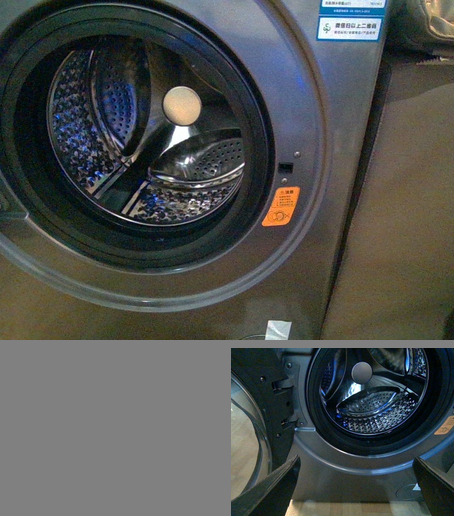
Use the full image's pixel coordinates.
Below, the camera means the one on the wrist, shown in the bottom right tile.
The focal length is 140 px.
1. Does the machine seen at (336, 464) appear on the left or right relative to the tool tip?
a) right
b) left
b) left
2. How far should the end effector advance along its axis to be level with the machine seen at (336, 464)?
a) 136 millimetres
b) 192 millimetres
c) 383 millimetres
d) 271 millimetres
d) 271 millimetres
